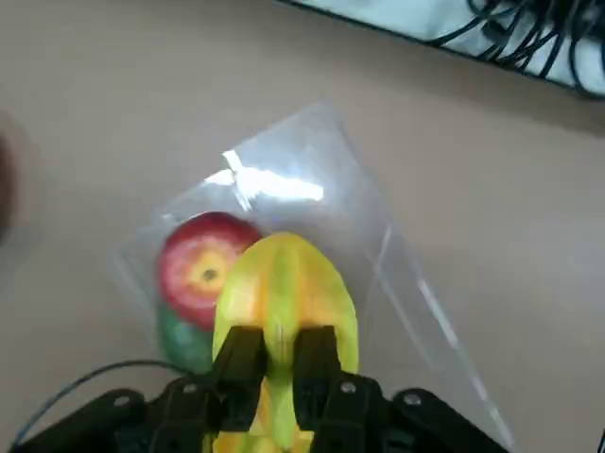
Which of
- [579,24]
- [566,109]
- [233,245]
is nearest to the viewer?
[233,245]

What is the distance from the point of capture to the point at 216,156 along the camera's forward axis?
0.38m

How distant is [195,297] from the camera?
22.8 cm

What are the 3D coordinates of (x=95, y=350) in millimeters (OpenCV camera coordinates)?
(-225, 129, 389)

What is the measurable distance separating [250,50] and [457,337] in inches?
14.97

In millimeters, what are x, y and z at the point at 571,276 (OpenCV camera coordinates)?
(298, 51, 406)

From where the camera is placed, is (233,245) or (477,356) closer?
(233,245)

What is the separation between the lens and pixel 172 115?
0.37 metres

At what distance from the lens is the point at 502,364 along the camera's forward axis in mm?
410

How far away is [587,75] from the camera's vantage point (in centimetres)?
38.4

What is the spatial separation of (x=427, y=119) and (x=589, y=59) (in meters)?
0.18

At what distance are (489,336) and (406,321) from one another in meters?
0.10

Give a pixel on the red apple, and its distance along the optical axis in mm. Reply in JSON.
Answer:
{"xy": [199, 269], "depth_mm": 229}

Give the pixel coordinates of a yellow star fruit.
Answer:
(285,293)

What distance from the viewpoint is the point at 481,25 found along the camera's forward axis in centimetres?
37.8

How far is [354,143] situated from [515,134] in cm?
17.6

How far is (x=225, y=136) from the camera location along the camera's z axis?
37.8 cm

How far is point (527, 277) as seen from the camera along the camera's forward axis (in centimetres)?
40.4

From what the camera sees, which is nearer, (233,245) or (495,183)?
(233,245)
